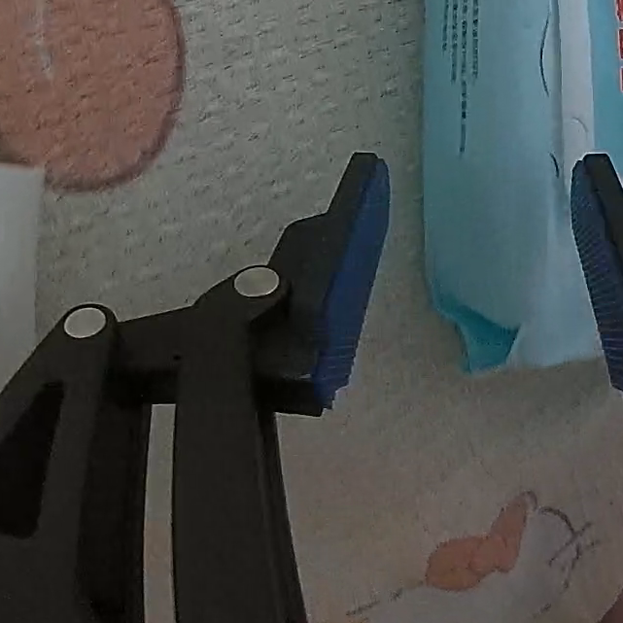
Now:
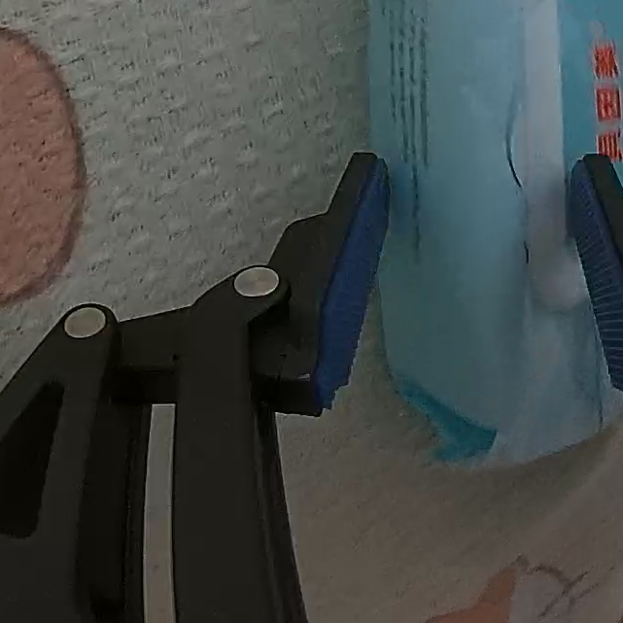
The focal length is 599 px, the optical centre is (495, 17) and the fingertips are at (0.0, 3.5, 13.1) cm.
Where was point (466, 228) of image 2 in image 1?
[504, 144]
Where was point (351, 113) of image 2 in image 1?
[407, 48]
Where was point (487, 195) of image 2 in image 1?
[524, 118]
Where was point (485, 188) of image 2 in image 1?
[522, 111]
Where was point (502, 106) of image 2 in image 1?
[539, 38]
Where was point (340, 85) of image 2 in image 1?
[400, 24]
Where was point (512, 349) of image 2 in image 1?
[540, 258]
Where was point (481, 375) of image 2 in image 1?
[510, 282]
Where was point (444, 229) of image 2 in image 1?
[485, 144]
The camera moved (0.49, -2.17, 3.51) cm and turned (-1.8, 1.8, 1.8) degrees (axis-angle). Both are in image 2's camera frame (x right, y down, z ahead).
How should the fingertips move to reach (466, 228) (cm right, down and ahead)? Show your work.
In image 1: (504, 144)
Lens distortion: too large to triangulate
Depth by eye ≈ 11.9 cm
Right of the camera ≈ -0.6 cm
Down from the camera ≈ 4.4 cm
From the fingertips = (right, down, depth) - fingertips = (-0.6, 4.4, 11.9) - (0.0, 3.5, 13.1) = (-0.6, 0.9, -1.2) cm
Between the fingers? yes
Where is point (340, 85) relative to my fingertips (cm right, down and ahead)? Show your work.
In image 1: (400, 24)
Lens distortion: small
With the camera's turn undone = (400, 24) rotated by (1.8, -1.8, -1.8) degrees = (381, 8)
Parallax in y = 8 - 85 = -77 px
Pixels from centre = 8 - 17 = -9 px
Depth = (focal length · move down - pixels from centre · move ahead) / parallax = (599 · (-2.17) - (-9) · 3.51) / (-77) = (-1299.83 - (-31.59)) / (-77) = -1268.24 / (-77) = 16.5 cm
Right of the camera = (x - centre x) · depth / focal length = (340 - 495) · 16.5 / 599 = -4.3 cm
Down from the camera = (y - centre y) · depth / focal length = (85 - 17) · 16.5 / 599 = 1.9 cm
From the fingertips = (right, down, depth) - fingertips = (-4.3, 1.9, 16.5) - (0.0, 3.5, 13.1) = (-4.3, -1.6, 3.4) cm
Between the fingers? no
